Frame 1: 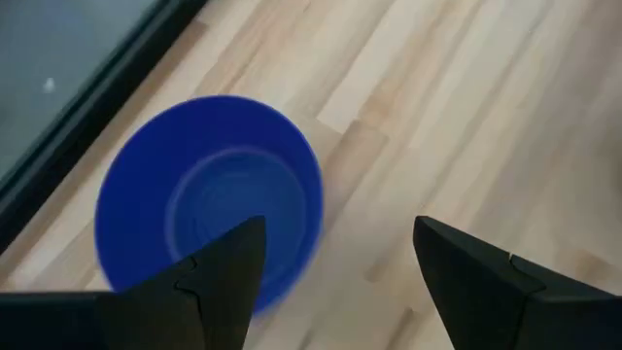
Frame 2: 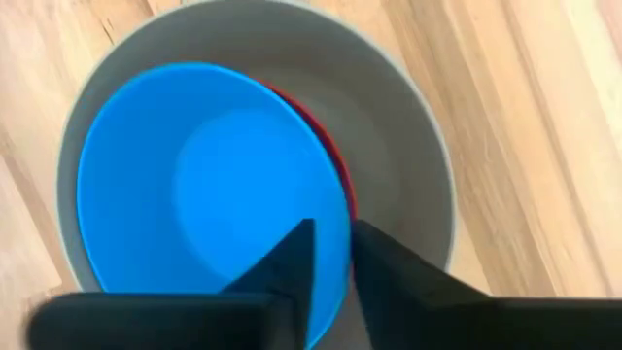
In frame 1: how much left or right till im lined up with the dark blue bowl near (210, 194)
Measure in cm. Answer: For the dark blue bowl near (210, 194): 7.5 centimeters to the left.
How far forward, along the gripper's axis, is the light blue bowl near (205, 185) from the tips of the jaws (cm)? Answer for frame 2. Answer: It's 4.9 centimeters.
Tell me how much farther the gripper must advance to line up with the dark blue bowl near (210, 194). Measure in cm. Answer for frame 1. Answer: Approx. 8.4 centimeters.
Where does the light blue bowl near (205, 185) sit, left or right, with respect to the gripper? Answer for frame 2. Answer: Hmm, left.
